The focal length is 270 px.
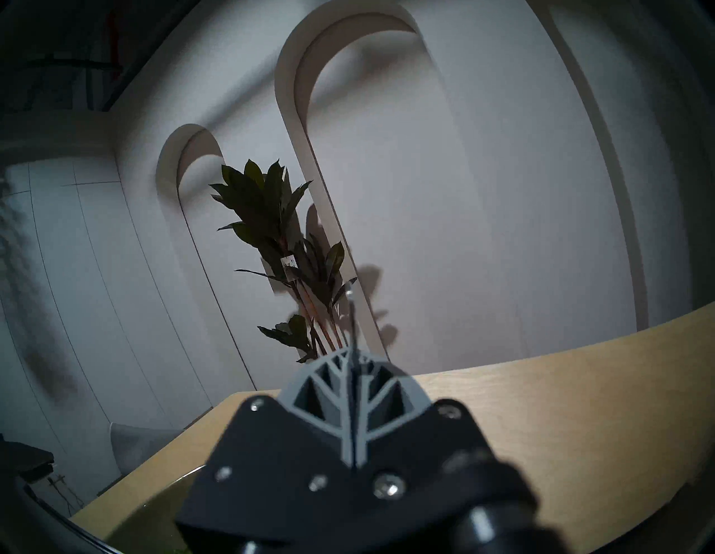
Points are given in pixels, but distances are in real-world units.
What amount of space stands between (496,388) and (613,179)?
1.387m

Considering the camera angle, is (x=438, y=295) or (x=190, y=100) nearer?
(x=438, y=295)

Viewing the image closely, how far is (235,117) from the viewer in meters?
1.491

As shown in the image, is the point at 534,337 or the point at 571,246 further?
the point at 534,337

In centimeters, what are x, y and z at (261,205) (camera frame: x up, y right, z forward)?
(33.5, -43.5, 125.9)

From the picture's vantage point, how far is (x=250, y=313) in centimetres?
208.3

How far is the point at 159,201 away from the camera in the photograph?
6.408ft

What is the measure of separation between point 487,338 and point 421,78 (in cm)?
139.8

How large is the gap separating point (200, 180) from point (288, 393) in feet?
7.744

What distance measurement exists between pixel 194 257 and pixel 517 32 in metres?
2.511

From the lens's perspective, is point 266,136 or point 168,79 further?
point 168,79

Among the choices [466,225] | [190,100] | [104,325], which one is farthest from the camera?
[104,325]

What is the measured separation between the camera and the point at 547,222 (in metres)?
1.049

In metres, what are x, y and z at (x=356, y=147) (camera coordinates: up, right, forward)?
(0.720, 0.014, 1.474)

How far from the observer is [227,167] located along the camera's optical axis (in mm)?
1153

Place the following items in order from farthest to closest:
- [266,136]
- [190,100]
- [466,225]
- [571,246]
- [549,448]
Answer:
[190,100], [266,136], [466,225], [571,246], [549,448]

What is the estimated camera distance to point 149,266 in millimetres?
2163

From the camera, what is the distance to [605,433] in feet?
0.582

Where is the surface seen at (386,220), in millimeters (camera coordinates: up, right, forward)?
(315, 184, 1507)

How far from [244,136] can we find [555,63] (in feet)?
5.213

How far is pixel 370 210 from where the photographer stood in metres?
1.532

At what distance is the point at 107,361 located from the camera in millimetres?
1694

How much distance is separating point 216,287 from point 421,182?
1.784 m
